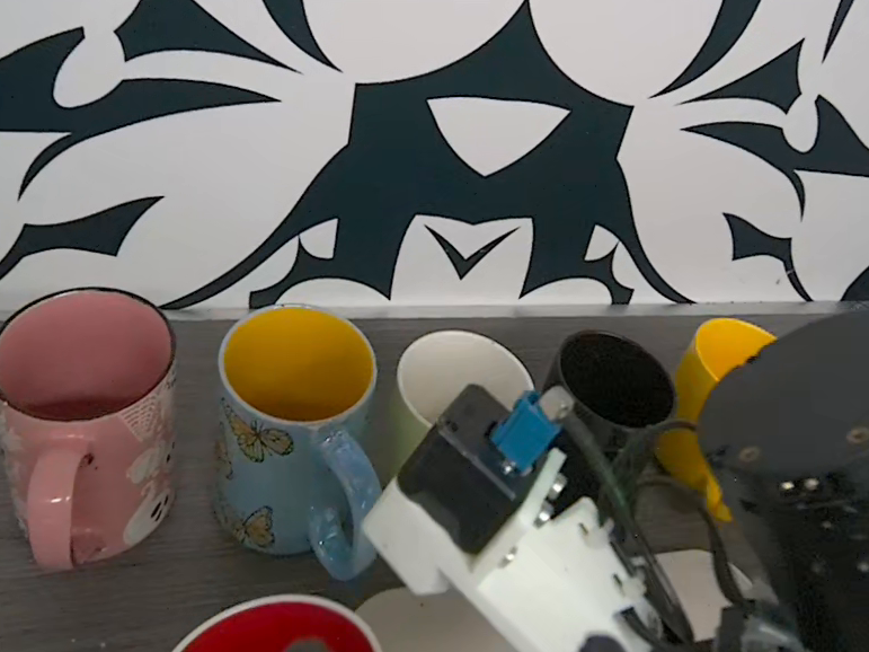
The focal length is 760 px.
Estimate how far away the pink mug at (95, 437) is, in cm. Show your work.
Actual size ≈ 13.5 cm
Edges: (68, 291), (117, 552)
Size in pixels = √((117 - 68)² + (552 - 291)²) = 266 px
Depth = focal length × actual size / size in pixels = 760 × 13.5 / 266 = 38.6 cm
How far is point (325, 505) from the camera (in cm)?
41.5
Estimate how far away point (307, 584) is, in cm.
43.8
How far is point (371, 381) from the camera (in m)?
0.410
